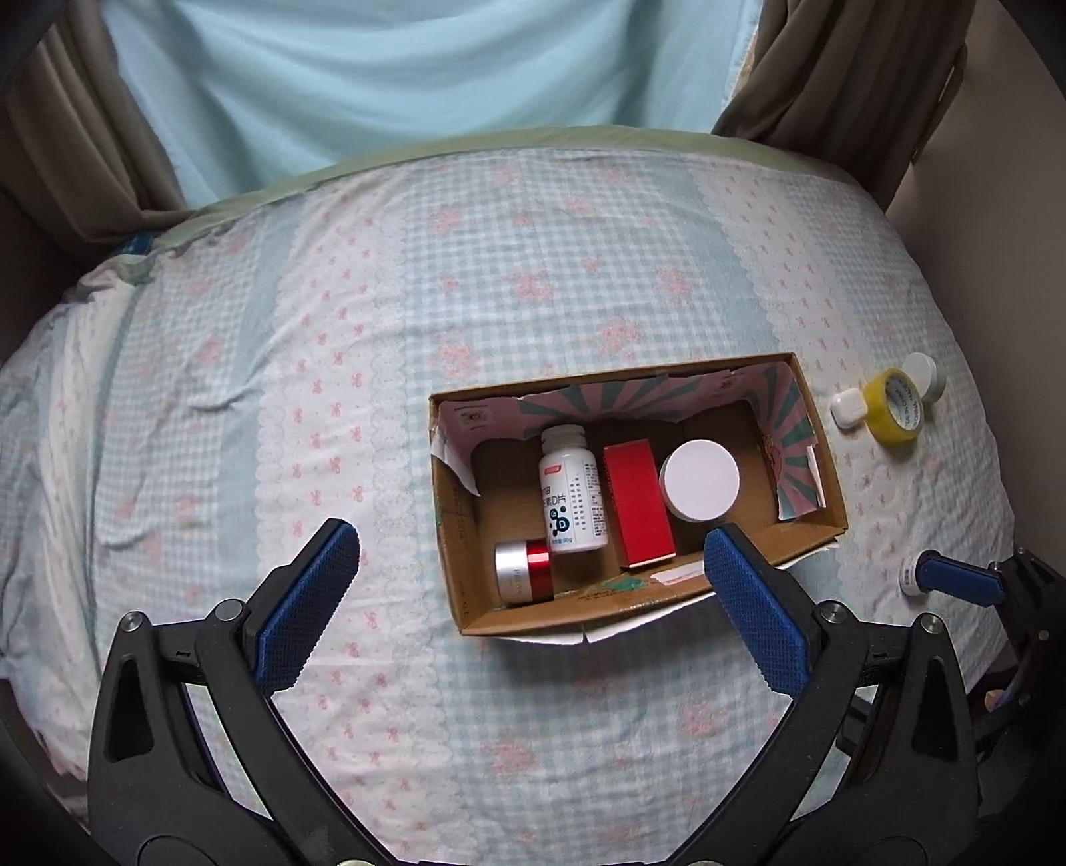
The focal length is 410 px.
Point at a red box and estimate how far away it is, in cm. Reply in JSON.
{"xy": [645, 533], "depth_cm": 31.5}
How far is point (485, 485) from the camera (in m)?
0.360
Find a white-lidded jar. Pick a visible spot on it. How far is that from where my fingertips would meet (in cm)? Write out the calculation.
Where the fingertips would meet: pixel (533, 514), depth: about 13.1 cm
White-lidded jar: pixel (575, 521), depth: about 31.1 cm
Ahead = object depth - fingertip depth = 31.1 - 13.1 = 18.0 cm
Right of the fingertips: about 3.2 cm
Down from the fingertips: about 5.4 cm
Straight-line distance = sqrt(ahead^2 + right^2 + down^2) = sqrt(18.0^2 + 3.2^2 + 5.4^2) = 19.1 cm
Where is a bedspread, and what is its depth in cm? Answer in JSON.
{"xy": [279, 350], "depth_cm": 41.6}
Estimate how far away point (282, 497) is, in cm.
35.5
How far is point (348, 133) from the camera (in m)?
0.679
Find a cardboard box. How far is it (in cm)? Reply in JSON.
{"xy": [475, 597], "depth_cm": 27.8}
